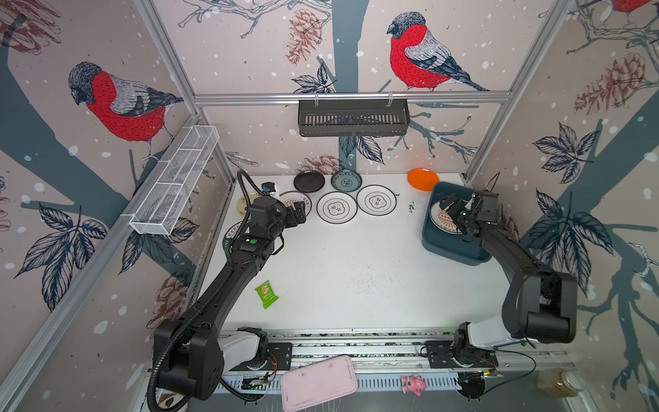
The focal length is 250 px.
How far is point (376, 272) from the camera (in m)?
0.92
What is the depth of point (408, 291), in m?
0.88
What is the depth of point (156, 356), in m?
0.40
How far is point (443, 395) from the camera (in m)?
0.69
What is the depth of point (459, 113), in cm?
102.0
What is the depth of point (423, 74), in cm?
90.9
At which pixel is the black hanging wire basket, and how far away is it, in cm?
(355, 117), 106.3 cm
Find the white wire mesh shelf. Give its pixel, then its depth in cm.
(156, 215), 70.3 cm
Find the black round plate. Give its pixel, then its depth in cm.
(307, 181), 122.2 cm
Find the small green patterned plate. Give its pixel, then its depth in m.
(342, 181), 1.202 m
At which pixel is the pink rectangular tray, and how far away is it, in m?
(332, 378), 0.690 m
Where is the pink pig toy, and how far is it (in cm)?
(415, 384), 67.6 cm
